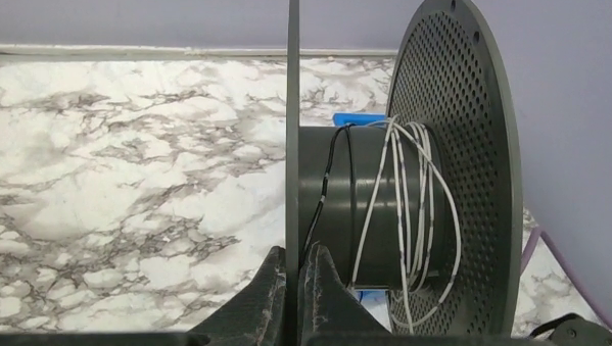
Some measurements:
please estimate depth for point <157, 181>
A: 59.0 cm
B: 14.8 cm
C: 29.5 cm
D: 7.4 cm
A
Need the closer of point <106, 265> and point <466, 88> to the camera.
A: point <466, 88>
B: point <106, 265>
A
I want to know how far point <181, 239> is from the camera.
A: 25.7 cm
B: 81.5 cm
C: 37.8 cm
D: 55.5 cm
D
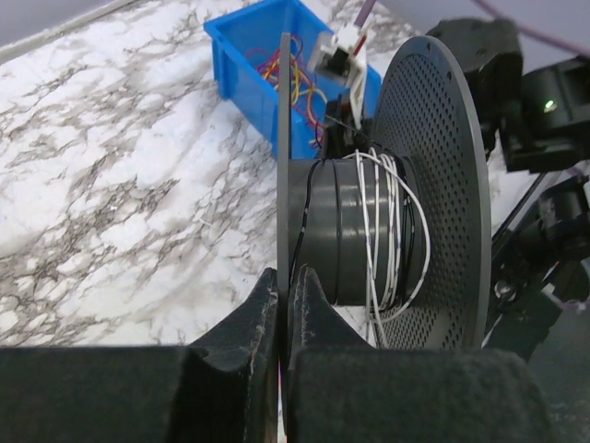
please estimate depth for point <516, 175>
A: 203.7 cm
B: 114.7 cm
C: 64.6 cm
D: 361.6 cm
C
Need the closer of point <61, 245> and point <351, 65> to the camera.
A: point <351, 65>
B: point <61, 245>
A
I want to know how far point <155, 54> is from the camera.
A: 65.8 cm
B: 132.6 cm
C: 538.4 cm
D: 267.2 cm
A
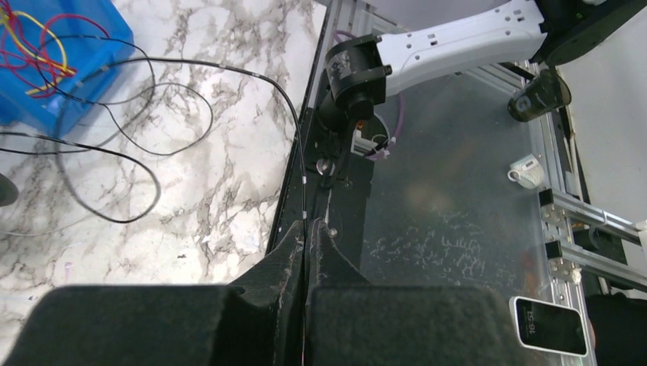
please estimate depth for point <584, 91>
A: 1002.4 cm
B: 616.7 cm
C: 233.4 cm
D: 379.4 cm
C
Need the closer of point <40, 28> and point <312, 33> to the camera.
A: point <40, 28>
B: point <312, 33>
A
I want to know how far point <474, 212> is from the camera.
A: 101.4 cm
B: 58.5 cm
B
